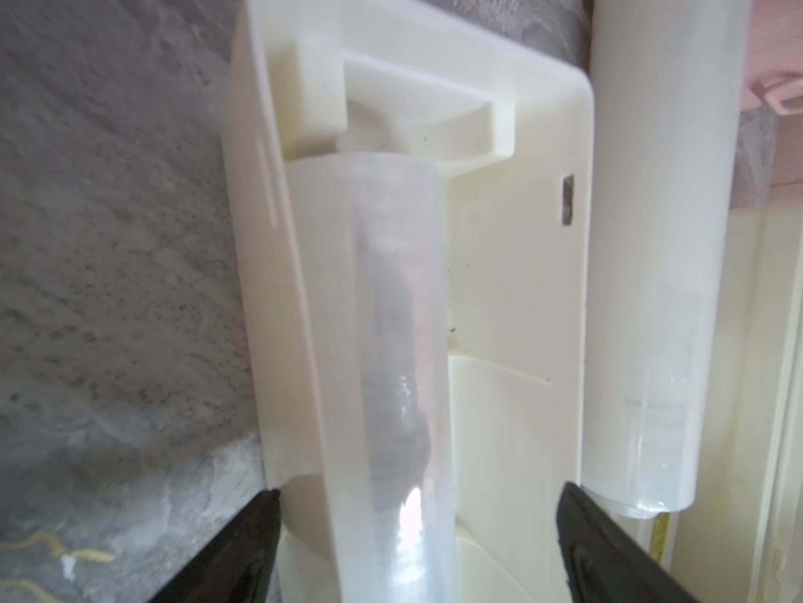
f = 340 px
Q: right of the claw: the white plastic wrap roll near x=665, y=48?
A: yes
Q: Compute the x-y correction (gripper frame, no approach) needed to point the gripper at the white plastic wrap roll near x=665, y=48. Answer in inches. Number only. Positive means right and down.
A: (4.4, -4.6)
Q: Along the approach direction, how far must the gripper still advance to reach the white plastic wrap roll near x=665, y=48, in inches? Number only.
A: 4.7
